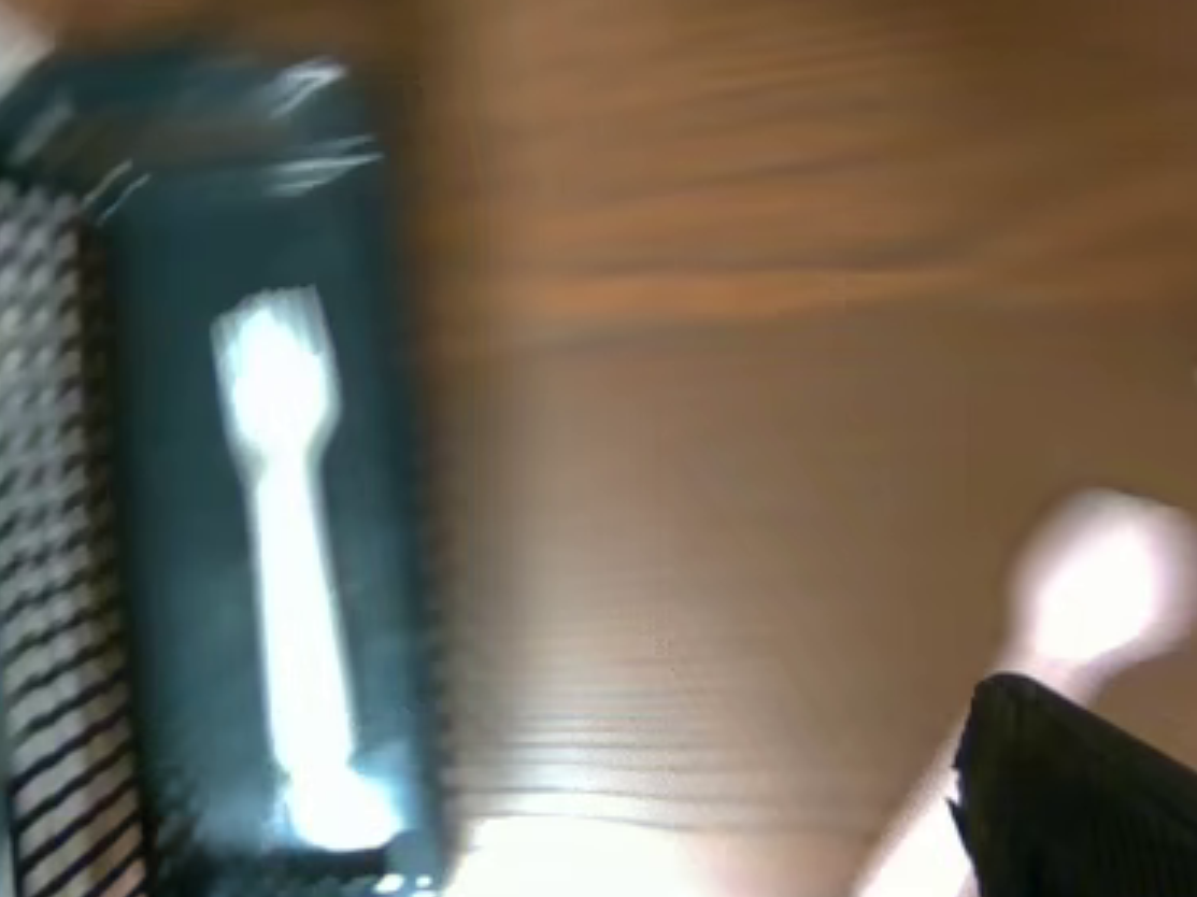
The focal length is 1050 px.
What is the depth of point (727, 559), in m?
0.34
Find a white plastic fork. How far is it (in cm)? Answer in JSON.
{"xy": [279, 375], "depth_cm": 35.8}
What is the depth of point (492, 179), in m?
0.35
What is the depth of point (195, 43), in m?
0.37
